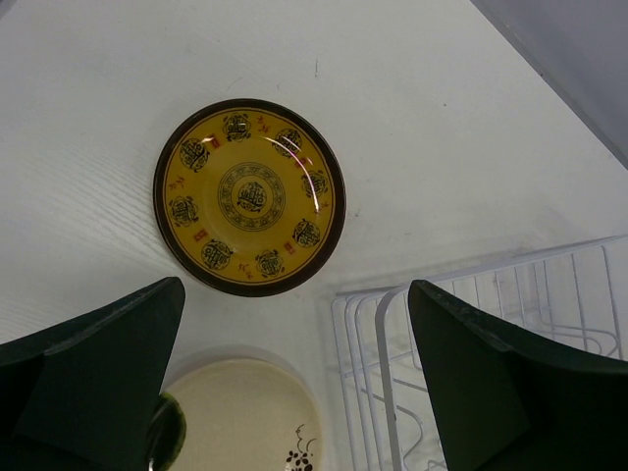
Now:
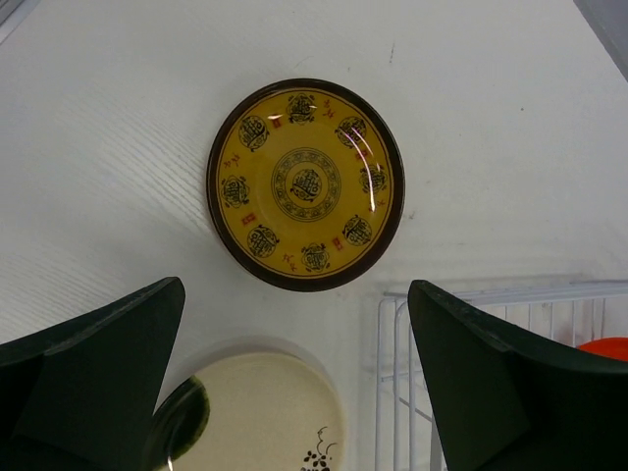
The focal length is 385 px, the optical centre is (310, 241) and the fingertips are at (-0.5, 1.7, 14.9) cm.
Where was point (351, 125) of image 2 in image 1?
[287, 136]
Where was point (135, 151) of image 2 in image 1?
[82, 185]
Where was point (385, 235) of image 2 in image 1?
[332, 234]
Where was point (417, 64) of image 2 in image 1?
[341, 74]
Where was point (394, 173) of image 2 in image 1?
[333, 175]
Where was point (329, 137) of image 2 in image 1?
[267, 150]
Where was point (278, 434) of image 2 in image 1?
[257, 438]
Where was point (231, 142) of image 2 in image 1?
[174, 165]
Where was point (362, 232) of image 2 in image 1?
[311, 234]
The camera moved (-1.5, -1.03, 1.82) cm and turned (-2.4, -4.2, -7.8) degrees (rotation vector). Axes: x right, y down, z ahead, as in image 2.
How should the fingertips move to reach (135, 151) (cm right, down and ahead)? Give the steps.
Same point in image 1: (82, 185)
Lens distortion: small
Without the rotation = (82, 185) rotated by (2.4, 4.2, 7.8) degrees = (127, 143)
Parallax in x = 127 - 135 = -8 px, too small to triangulate
Depth by eye ~ 24.6 cm
Right of the camera = (x - centre x) * depth / focal length = (135 - 310) * 24.6 / 385 = -11.2 cm
Down from the camera = (y - centre y) * depth / focal length = (151 - 241) * 24.6 / 385 = -5.8 cm
Offset = (right, down, depth) - fingertips = (-11.2, -5.8, 24.6) - (-0.5, 1.7, 14.9) = (-10.7, -7.5, 9.7) cm
Between the fingers? no
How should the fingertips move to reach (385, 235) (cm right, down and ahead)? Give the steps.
Same point in image 1: (332, 234)
Lens distortion: small
Without the rotation = (332, 234) rotated by (2.4, 4.2, 7.8) degrees = (362, 223)
Parallax in x = 362 - 385 = -23 px
Pixels from centre = 362 - 310 = 52 px
Depth = (focal length * move right - pixels from centre * move ahead) / parallax = (385 * (-1.5) - 52 * 1.82) / (-23) = (-577.5 - 94.64) / (-23) = -672.14 / (-23) = 29.2 cm
Right of the camera = (x - centre x) * depth / focal length = (385 - 310) * 29.2 / 385 = 5.7 cm
Down from the camera = (y - centre y) * depth / focal length = (235 - 241) * 29.2 / 385 = -0.5 cm
Offset = (right, down, depth) - fingertips = (5.7, -0.5, 29.2) - (-0.5, 1.7, 14.9) = (6.2, -2.2, 14.3) cm
Between the fingers? no
